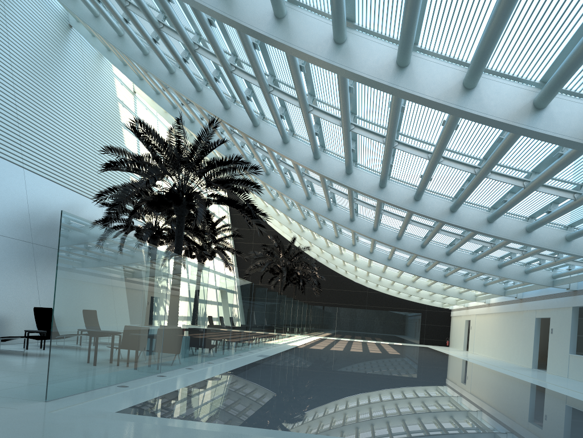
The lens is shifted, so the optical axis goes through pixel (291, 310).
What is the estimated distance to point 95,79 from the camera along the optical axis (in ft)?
74.2

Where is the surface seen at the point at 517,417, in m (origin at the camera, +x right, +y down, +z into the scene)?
(4.05, 1.89, 8.89)

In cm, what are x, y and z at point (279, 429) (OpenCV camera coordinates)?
(-16, 153, 644)

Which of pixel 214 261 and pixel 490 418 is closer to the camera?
pixel 490 418

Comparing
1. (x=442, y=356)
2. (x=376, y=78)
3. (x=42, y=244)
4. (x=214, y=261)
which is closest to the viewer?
(x=376, y=78)

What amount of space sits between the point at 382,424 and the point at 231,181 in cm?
978

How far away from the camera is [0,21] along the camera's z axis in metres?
16.4

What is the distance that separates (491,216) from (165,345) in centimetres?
837

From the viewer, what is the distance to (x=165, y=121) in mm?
31425

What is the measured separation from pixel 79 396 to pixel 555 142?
7648 millimetres

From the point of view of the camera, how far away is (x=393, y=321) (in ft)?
137

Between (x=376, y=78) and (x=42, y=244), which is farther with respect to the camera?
(x=42, y=244)

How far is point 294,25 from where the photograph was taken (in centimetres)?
709

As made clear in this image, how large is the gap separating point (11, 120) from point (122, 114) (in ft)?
31.4

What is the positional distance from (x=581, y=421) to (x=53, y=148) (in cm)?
1870

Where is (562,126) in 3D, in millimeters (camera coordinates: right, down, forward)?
(3577, -2443, 6558)

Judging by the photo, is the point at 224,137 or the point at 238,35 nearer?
the point at 238,35

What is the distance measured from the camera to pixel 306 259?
32.8m

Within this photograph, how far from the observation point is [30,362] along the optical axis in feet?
35.7

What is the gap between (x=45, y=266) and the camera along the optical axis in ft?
55.4

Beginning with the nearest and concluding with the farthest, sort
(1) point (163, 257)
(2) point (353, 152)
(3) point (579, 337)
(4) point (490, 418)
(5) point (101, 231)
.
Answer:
(5) point (101, 231)
(4) point (490, 418)
(1) point (163, 257)
(2) point (353, 152)
(3) point (579, 337)

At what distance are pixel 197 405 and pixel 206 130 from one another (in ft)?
29.7

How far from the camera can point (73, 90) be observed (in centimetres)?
2044
